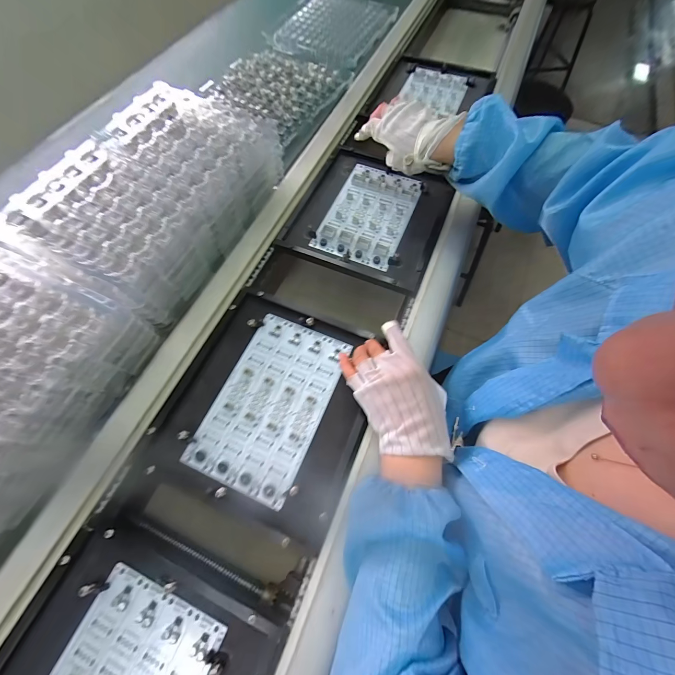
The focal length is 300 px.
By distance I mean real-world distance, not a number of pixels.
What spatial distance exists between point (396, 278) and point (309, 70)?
54.4 cm

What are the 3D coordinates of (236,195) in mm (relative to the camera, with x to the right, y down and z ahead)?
(-145, -206, 430)

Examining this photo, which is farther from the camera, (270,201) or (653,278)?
(270,201)

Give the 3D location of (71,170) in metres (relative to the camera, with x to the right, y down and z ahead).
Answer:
(-0.348, -0.219, 0.389)

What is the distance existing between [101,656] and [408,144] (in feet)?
2.23

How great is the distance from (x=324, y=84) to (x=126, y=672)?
3.080 feet

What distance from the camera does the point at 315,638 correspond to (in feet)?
0.91

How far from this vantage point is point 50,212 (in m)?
0.37

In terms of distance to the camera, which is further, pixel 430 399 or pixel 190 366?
pixel 190 366

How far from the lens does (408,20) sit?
2.680 feet

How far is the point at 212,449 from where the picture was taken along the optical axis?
13.82 inches

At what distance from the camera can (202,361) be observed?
392mm

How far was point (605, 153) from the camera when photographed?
0.33 metres

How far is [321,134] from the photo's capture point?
1.986 feet

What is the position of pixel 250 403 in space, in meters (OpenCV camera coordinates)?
(-0.109, 0.083, 0.373)

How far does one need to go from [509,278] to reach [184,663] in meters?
1.61

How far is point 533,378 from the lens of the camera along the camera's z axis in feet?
0.82

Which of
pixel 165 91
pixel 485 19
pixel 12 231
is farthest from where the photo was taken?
pixel 485 19

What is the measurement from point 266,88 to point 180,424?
0.67 meters

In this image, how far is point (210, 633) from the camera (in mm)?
284

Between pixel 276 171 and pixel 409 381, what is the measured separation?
16.67 inches

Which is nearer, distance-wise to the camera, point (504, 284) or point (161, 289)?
point (161, 289)

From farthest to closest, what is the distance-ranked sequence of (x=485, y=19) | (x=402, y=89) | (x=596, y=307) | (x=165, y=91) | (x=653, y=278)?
1. (x=485, y=19)
2. (x=402, y=89)
3. (x=165, y=91)
4. (x=596, y=307)
5. (x=653, y=278)
